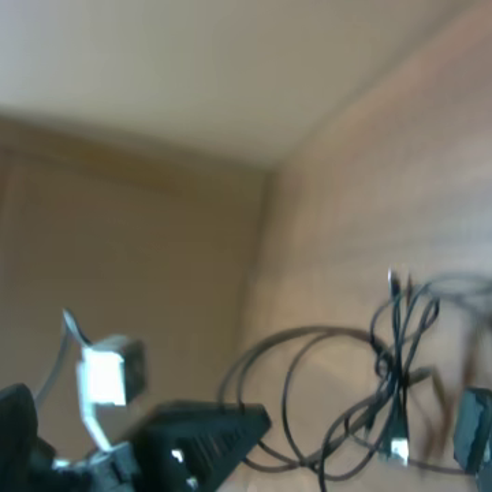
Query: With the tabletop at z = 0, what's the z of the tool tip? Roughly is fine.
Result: about 0.21 m
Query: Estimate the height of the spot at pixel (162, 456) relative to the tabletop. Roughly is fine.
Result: about 0.20 m
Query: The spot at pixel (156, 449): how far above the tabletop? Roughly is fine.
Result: about 0.21 m
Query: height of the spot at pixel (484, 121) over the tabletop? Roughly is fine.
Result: about 0.00 m
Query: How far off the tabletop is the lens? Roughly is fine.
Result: about 0.23 m
